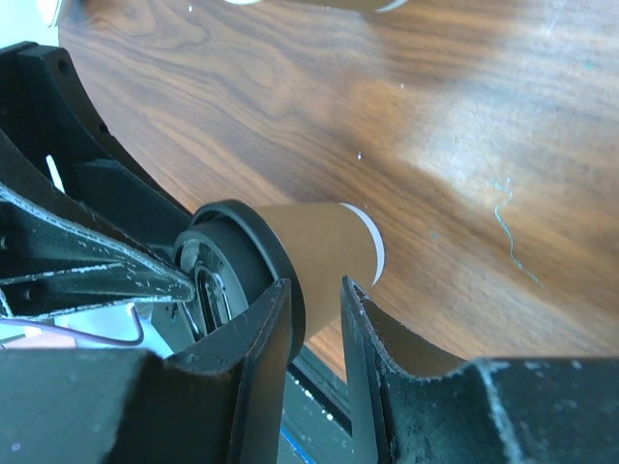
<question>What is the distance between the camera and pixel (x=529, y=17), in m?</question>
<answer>0.160</answer>
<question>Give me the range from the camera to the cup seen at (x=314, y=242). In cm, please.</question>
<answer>18.4</answer>
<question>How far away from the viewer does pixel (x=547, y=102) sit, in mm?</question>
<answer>162</answer>
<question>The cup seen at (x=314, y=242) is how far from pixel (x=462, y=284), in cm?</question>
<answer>8.6</answer>
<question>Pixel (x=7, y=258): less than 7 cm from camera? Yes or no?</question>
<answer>no</answer>
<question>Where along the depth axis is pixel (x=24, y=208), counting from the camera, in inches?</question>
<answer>5.5</answer>
